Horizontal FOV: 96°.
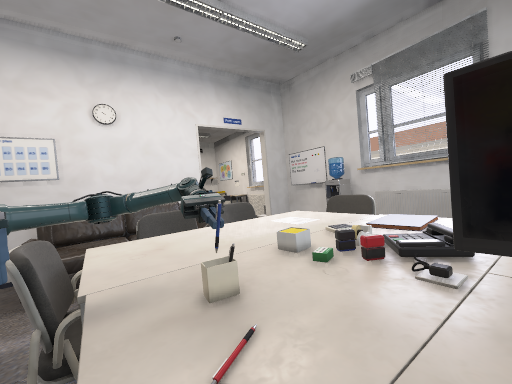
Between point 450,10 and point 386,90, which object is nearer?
point 450,10

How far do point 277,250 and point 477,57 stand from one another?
139.48 inches

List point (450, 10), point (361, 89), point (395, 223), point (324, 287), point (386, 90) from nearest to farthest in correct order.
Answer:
point (324, 287) → point (395, 223) → point (450, 10) → point (386, 90) → point (361, 89)

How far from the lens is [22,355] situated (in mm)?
1530

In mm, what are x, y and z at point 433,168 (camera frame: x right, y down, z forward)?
(2433, -322, 3162)

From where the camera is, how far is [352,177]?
4.160m

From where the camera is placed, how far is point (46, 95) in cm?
310.5

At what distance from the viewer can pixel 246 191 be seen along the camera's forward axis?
23.303ft

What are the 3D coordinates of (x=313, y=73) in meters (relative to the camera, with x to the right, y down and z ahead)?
(1.164, -2.399, 4.669)

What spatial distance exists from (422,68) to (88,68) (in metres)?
4.722

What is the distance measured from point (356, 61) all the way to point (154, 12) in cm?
315.5

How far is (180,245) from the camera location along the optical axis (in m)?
1.169

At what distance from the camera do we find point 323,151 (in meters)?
4.610

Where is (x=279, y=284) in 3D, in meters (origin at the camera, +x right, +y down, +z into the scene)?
(0.063, 0.247, 0.616)

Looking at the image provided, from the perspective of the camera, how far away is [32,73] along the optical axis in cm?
303.2

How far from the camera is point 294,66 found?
4.594m

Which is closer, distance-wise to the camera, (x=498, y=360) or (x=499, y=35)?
(x=498, y=360)

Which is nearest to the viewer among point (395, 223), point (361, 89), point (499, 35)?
point (395, 223)

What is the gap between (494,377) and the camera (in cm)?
29.2

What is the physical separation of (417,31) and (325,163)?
2.328 meters

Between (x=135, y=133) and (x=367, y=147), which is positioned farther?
(x=367, y=147)

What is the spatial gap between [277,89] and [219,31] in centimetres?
234.5

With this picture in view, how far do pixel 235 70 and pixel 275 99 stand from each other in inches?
46.99
